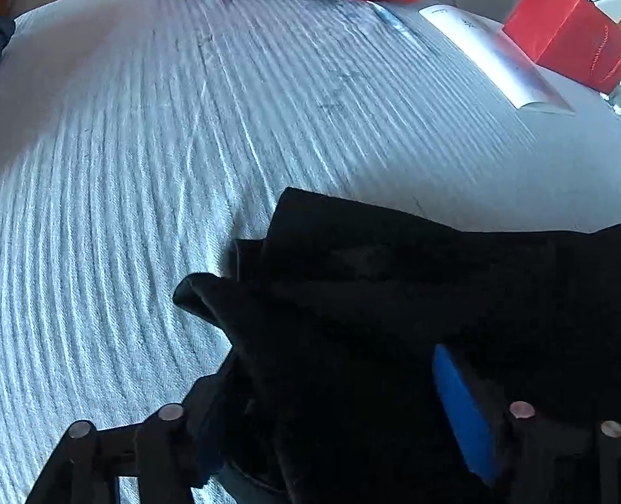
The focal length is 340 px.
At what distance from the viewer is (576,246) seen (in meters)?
0.169

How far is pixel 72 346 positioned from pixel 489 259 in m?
0.195

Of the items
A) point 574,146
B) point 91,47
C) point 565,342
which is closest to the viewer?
point 565,342

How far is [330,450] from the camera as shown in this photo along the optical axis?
3.49 inches

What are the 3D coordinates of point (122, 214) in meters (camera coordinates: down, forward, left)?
(-0.019, 0.144, 0.091)

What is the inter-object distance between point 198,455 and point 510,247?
171 millimetres

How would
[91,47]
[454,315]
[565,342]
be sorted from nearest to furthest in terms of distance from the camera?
[454,315] → [565,342] → [91,47]

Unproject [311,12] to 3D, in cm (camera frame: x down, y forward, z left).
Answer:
(-23.3, 26.8, 0.5)

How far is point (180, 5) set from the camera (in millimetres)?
242

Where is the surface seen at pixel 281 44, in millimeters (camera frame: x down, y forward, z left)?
(-163, 229, 27)

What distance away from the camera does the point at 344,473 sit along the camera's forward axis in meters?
0.084

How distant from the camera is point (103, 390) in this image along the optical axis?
0.109 m

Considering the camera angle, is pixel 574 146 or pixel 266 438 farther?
pixel 574 146

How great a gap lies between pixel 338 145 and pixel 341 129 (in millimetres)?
14

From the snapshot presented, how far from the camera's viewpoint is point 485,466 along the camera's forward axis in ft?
0.194

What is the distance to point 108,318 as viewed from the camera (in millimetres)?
123

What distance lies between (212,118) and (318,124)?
0.063 metres

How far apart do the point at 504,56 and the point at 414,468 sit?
414mm

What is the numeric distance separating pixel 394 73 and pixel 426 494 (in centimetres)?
27.5

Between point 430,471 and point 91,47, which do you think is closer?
point 430,471

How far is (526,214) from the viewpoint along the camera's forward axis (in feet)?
0.653

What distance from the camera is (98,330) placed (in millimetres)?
119

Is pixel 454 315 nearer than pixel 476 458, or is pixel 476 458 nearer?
pixel 476 458
